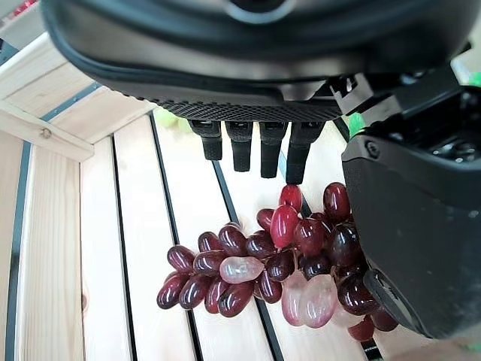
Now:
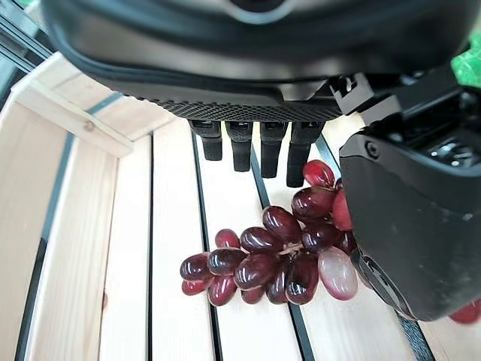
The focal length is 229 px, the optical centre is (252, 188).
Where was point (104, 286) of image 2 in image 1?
[81, 287]
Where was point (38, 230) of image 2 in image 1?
[9, 239]
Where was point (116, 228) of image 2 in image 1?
[85, 230]
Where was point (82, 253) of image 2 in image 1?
[55, 257]
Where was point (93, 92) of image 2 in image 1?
[46, 100]
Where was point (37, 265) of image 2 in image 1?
[12, 272]
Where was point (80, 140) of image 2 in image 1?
[37, 147]
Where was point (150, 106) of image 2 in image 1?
[108, 109]
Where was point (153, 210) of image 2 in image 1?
[122, 210]
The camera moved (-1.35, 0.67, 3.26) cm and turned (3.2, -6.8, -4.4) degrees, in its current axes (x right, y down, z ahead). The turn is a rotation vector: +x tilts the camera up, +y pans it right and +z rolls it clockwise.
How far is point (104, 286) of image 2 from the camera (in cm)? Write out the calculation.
Match in image 1: (81, 287)
Lens distortion: small
Without the rotation = (81, 287) rotated by (-3.2, 6.8, 4.4) degrees = (110, 282)
Parallax in x = 110 - 104 = 6 px, too small to triangulate
Estimated depth ≈ 25.6 cm
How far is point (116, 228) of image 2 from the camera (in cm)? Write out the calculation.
Match in image 1: (85, 230)
Lens distortion: small
Without the rotation = (85, 230) rotated by (-3.2, 6.8, 4.4) degrees = (119, 229)
Parallax in x = 119 - 116 = 3 px, too small to triangulate
Estimated depth ≈ 28.7 cm
